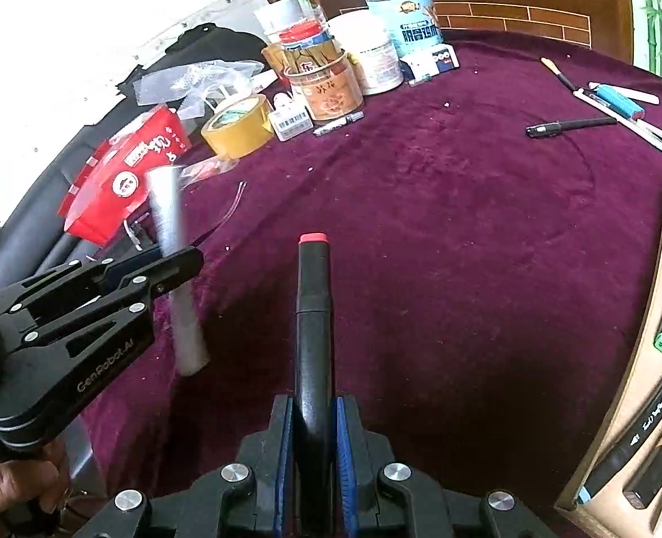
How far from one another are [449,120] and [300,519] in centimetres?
39.6

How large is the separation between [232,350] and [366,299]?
11.4 cm

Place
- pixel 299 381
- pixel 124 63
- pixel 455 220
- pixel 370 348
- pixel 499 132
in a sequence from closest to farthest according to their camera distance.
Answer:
pixel 299 381 < pixel 370 348 < pixel 455 220 < pixel 499 132 < pixel 124 63

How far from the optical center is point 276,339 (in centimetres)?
25.6

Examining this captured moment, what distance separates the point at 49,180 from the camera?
939 mm

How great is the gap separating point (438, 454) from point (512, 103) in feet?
1.29

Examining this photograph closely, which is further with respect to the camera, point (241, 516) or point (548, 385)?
point (548, 385)

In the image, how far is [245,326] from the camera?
10.73 inches

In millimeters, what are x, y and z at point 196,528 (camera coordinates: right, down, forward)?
(-26, 50, 50)

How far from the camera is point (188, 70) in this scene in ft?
3.42

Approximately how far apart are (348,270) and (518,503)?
0.22 m

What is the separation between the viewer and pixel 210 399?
241 mm

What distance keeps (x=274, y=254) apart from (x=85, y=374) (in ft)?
0.73

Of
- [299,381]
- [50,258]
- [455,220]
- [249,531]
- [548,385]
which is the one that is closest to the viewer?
[249,531]

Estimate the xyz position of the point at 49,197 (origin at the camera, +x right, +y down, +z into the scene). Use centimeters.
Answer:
(-100.2, -30.7, 92.8)

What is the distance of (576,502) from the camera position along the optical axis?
4.07 inches

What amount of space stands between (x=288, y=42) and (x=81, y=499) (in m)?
1.23

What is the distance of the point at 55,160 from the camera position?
98.5cm

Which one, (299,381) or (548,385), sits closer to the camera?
(299,381)

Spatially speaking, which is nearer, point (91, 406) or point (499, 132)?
point (91, 406)

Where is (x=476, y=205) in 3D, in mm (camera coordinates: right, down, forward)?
(122, -56, 271)

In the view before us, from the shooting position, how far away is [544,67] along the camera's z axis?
38.8 centimetres

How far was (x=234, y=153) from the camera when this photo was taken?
459mm
